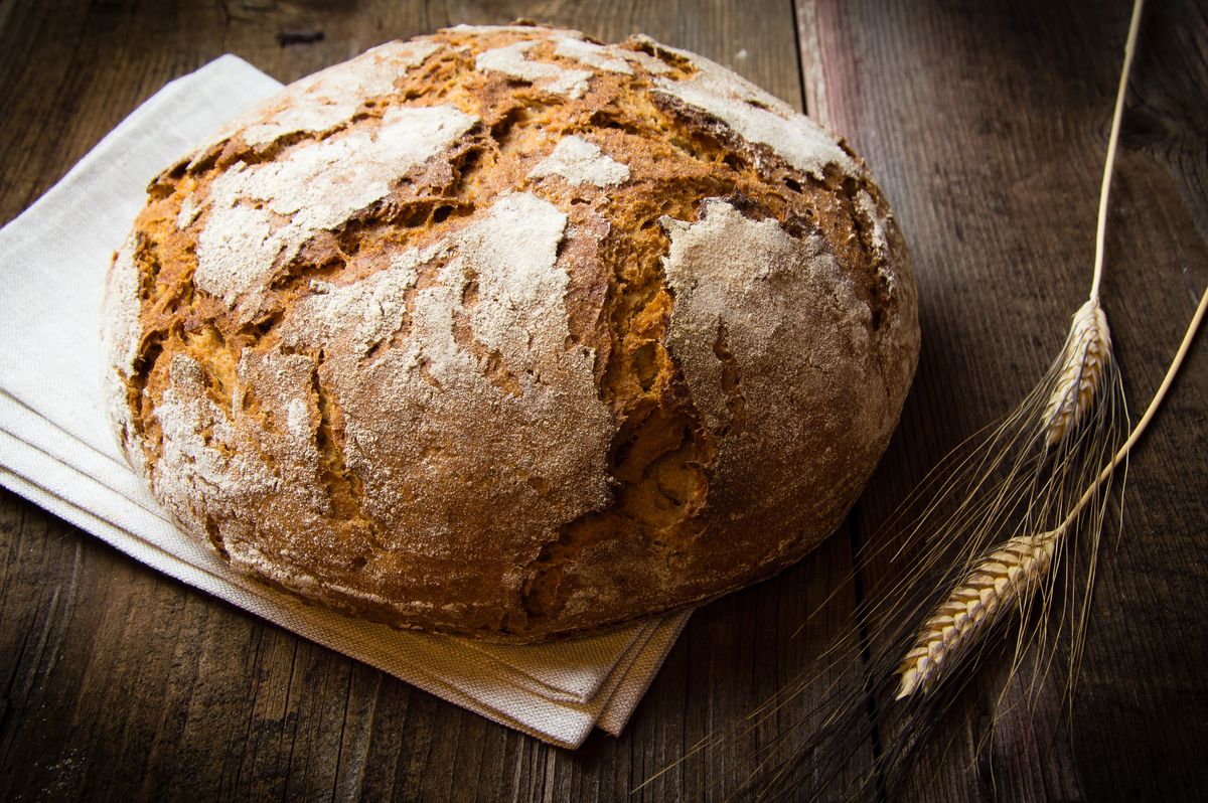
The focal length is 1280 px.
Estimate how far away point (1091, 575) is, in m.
0.397
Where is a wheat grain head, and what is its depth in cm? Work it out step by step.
Location: (976, 606)
Opposite edges: (896, 698), (1059, 526)
Apparent size = sqrt((1059 - 896)^2 + (698 - 526)^2) = 237 px
True size: about 6.8 cm
Depth = focal length * true size / apparent size = 1280 * 6.8 / 237 = 36.7 cm
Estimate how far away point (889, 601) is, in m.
0.389
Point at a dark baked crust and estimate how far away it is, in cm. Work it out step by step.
Location: (509, 334)
Opposite edges: (111, 352), (914, 316)
Apparent size = sqrt((914 - 111)^2 + (352 - 316)^2) = 804 px
True size: about 22.2 cm
Depth = focal length * true size / apparent size = 1280 * 22.2 / 804 = 35.3 cm
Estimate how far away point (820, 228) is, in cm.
37.3
